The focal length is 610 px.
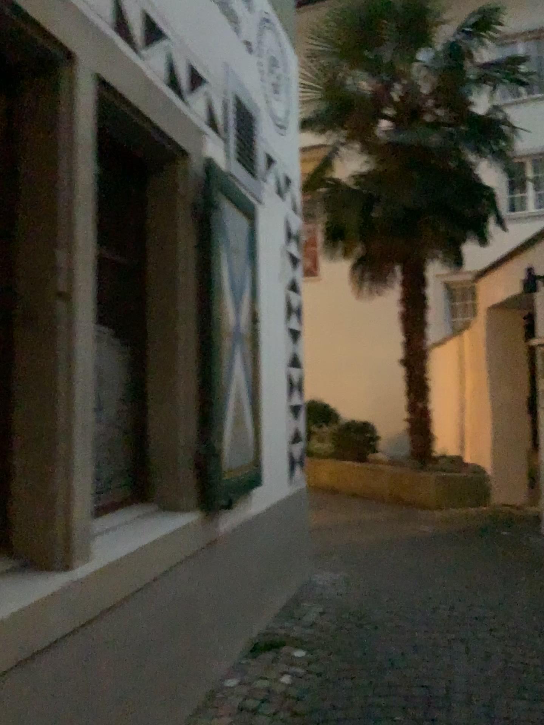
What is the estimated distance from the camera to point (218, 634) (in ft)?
9.06

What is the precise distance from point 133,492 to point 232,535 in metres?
0.62

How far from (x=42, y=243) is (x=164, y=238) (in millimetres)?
835

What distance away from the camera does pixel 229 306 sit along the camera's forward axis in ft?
9.51

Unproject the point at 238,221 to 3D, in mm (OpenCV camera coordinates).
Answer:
(-165, -672, 3053)

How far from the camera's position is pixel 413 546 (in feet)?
15.9

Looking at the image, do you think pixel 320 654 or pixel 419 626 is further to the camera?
pixel 419 626

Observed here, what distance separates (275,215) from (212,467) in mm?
1816

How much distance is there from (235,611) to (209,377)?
119 cm

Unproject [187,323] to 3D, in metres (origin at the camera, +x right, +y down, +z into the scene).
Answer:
(-0.36, -0.14, 2.62)

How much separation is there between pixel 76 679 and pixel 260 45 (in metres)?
3.52

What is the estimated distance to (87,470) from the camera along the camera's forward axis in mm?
1840

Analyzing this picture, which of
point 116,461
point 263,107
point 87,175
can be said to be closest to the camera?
point 87,175

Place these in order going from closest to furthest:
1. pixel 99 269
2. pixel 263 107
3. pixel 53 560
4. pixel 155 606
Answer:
1. pixel 53 560
2. pixel 155 606
3. pixel 99 269
4. pixel 263 107

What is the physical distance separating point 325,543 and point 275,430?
1.68 meters

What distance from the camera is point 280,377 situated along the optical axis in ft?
12.7

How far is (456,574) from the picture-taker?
13.4 ft

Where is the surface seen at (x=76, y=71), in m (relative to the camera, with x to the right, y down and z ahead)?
(-0.59, -0.87, 1.86)

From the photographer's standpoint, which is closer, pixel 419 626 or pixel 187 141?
pixel 187 141

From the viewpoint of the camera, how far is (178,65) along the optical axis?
8.44 ft

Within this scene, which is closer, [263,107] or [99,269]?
[99,269]

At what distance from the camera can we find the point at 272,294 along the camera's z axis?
3695mm

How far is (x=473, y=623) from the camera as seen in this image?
327 cm
